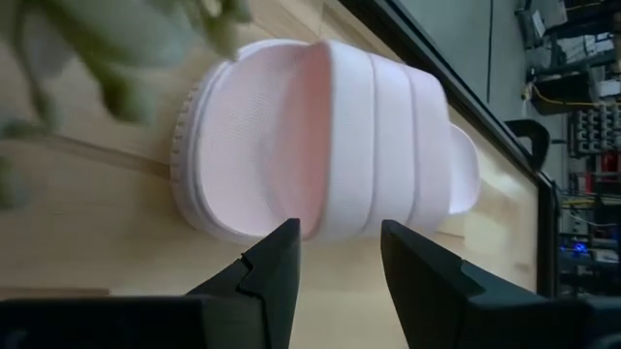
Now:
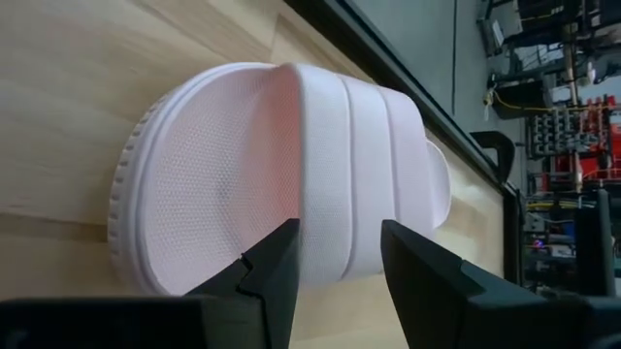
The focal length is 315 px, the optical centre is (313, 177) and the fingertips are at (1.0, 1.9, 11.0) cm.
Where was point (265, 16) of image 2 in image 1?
[310, 3]
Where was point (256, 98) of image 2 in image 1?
[292, 71]
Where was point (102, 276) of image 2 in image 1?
[166, 210]
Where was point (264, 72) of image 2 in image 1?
[299, 48]
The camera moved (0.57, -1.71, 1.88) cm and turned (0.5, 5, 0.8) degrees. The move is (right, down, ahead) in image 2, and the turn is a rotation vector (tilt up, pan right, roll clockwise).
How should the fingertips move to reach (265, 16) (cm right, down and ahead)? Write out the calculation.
Match in image 1: (310, 3)
Lens distortion: small
Without the rotation = (310, 3) rotated by (-0.5, -5, -0.8) degrees = (280, 6)
Shift in x = 280 − 265 = 15 px
Pixels from centre = 280 − 313 = -33 px
Depth = (focal length × move right − pixels from centre × move ahead) / shift = (315 × 0.57 − (-33) × 1.88) / 15 = (179.55 − (-62.04)) / 15 = 241.59 / 15 = 16.1 cm
Right of the camera = (x − centre x) × depth / focal length = (265 − 313) × 16.1 / 315 = -2.5 cm
Down from the camera = (y − centre y) × depth / focal length = (16 − 177) × 16.1 / 315 = -8.2 cm
From the fingertips = (right, down, depth) − fingertips = (-2.5, -8.2, 16.1) − (1.0, 1.9, 11.0) = (-3.5, -10.1, 5.1) cm
Between the fingers? no
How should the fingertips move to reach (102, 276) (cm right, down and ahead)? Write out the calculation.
Match in image 1: (166, 210)
Lens distortion: small
Without the rotation = (166, 210) rotated by (-0.5, -5, -0.8) degrees = (131, 217)
Shift in y = 217 − 276 = -59 px
Pixels from centre = 217 − 177 = 40 px
Depth = (focal length × move down − pixels from centre × move ahead) / shift = (315 × (-1.71) − 40 × 1.88) / (-59) = (-538.65 − 75.2) / (-59) = -613.85 / (-59) = 10.4 cm
Right of the camera = (x − centre x) × depth / focal length = (102 − 313) × 10.4 / 315 = -7.0 cm
Down from the camera = (y − centre y) × depth / focal length = (276 − 177) × 10.4 / 315 = 3.3 cm
From the fingertips = (right, down, depth) − fingertips = (-7.0, 3.3, 10.4) − (1.0, 1.9, 11.0) = (-8.0, 1.4, -0.6) cm
Between the fingers? no
